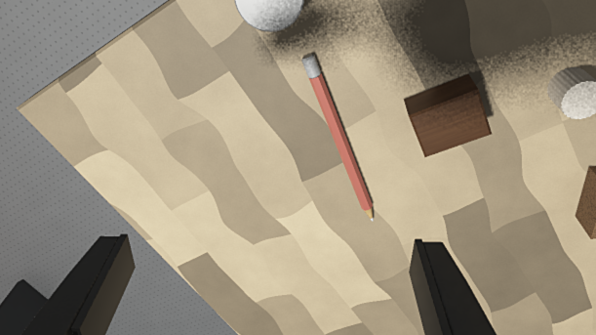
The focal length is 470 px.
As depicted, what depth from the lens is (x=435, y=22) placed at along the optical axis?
27.3cm

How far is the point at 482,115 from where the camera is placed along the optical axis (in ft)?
0.899

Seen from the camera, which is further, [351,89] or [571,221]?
[571,221]

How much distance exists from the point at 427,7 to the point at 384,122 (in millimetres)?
76

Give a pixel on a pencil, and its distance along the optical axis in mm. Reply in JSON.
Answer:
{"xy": [337, 132], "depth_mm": 306}

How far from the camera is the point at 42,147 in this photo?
4.471 feet

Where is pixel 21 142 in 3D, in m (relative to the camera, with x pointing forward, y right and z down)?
(1.357, -0.799, -0.074)

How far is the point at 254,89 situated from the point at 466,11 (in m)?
0.134

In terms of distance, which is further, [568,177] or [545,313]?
[545,313]

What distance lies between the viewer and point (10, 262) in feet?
5.345

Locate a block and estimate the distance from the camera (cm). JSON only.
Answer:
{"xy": [448, 115], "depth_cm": 27.5}

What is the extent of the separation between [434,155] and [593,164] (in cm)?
10.4

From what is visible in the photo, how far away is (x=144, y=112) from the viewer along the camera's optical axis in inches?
12.48

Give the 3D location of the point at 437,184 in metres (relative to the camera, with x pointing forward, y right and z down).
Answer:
(0.332, 0.098, 0.012)

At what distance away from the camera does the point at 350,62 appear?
0.289 metres

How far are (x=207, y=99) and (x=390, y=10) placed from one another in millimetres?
127

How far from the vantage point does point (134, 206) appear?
14.23 inches

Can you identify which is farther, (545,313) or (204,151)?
(545,313)

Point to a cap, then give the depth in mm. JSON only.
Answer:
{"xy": [576, 93], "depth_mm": 267}

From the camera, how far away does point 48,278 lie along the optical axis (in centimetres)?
166.1
